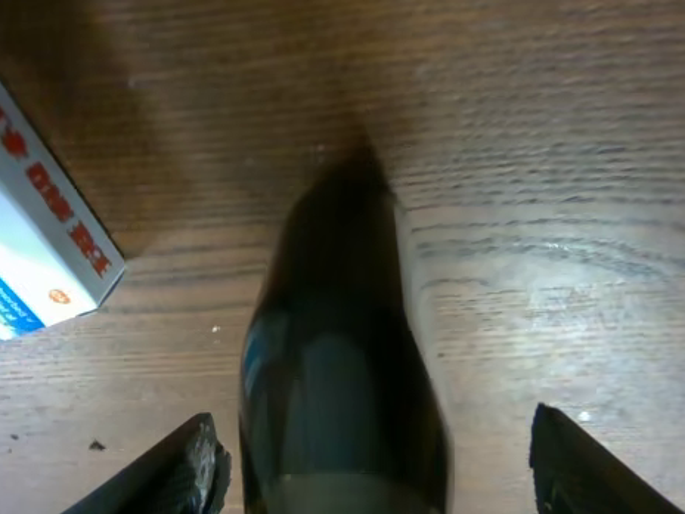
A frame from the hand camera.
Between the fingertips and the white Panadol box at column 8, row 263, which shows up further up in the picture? In the picture, the white Panadol box at column 8, row 263 appears further up.
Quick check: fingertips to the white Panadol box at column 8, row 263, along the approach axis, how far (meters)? Close to 0.03 meters.
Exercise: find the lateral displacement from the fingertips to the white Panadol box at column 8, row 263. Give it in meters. Looks like 0.08 meters left.
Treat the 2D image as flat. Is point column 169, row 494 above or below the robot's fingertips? Point column 169, row 494 appears below the robot's fingertips in the 2D image.
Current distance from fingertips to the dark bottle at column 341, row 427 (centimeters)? 3 centimeters away.
